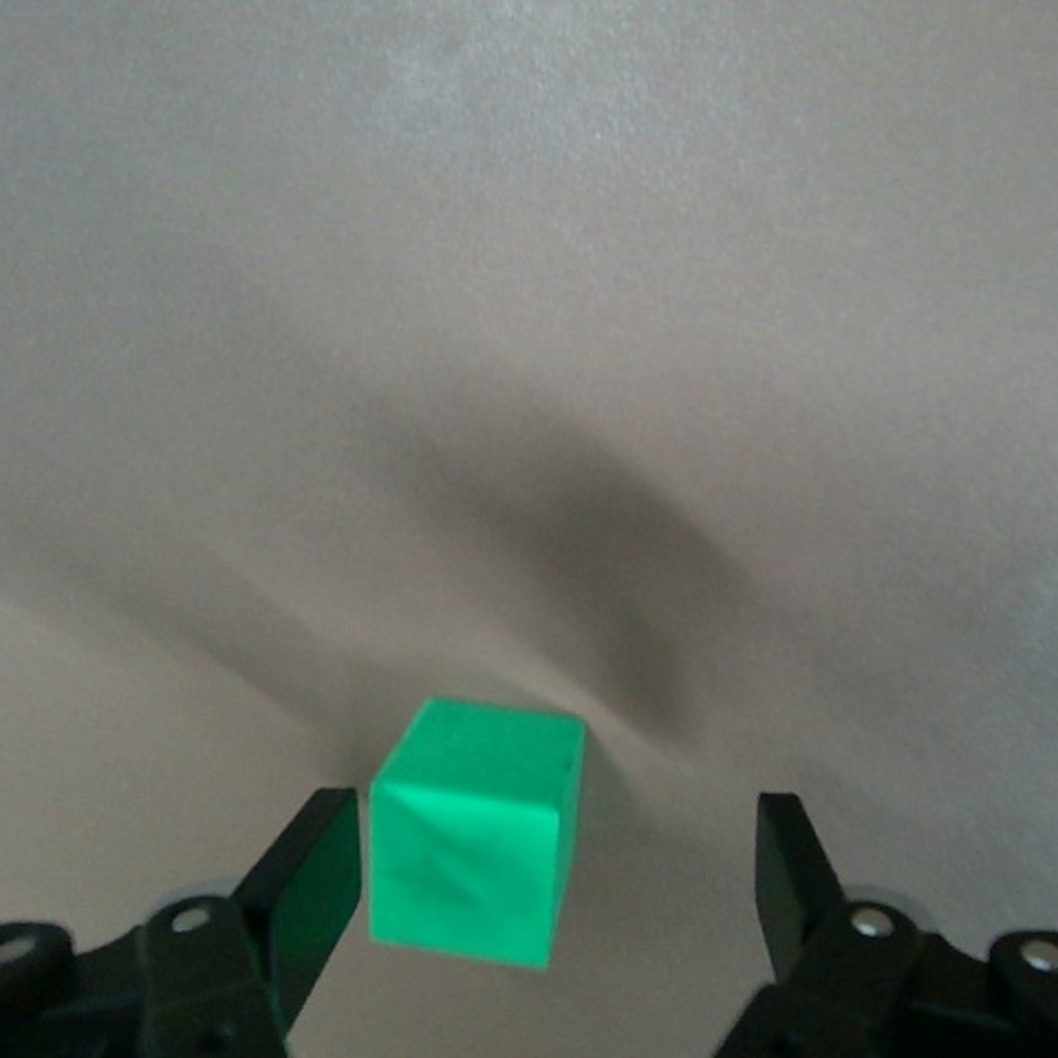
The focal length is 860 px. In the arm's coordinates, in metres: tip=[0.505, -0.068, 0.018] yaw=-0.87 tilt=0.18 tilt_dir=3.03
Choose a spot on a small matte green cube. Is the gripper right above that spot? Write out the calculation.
Small matte green cube: pixel (479, 832)
Where the gripper would land: (556, 861)
Offset right in the image: about -0.009 m
Offset up in the image: about 0.018 m
Image right, in the arm's axes = (cos(yaw), sin(yaw)) = (cos(-0.87), sin(-0.87)) = (0.645, -0.764)
Image up, in the arm's axes = (-sin(yaw), cos(yaw)) = (0.764, 0.645)
Move = offset right * image right + offset up * image up = -0.009 * (0.645, -0.764) + 0.018 * (0.764, 0.645) = (0.008, 0.018) m
Goal = tip + move = (0.505, -0.068) + (0.008, 0.018) = (0.513, -0.050) m
Distance to move = sqrt(0.008^2 + 0.018^2) = 0.01970 m
Lined up (within 0.02 m)? 0.01970 < 0.02, so yes
